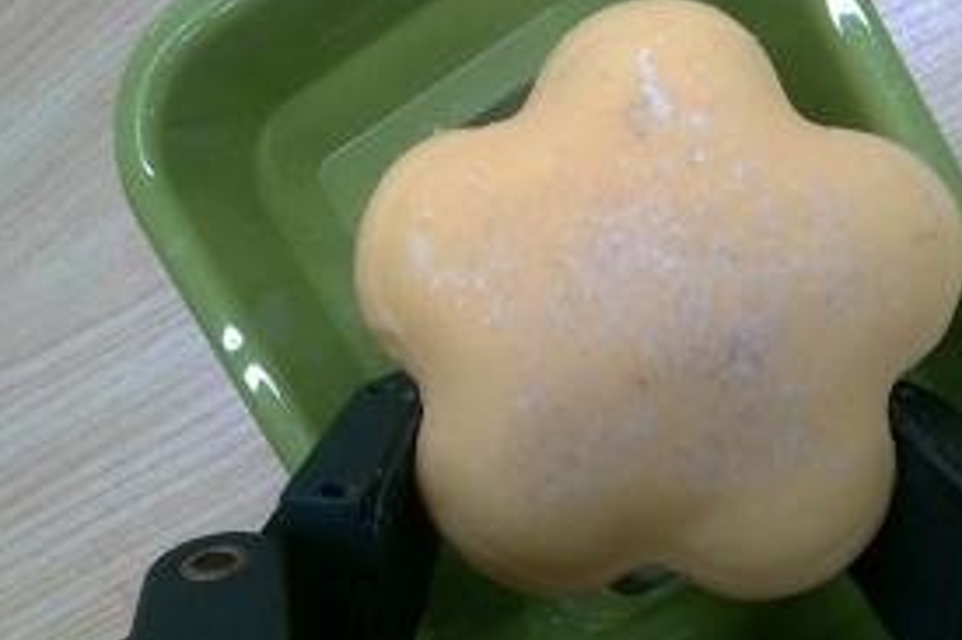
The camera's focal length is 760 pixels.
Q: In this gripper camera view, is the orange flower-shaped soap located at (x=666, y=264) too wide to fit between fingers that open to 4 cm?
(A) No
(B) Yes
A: (B)
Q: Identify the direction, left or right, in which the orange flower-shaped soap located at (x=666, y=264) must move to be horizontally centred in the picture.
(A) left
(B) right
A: (A)
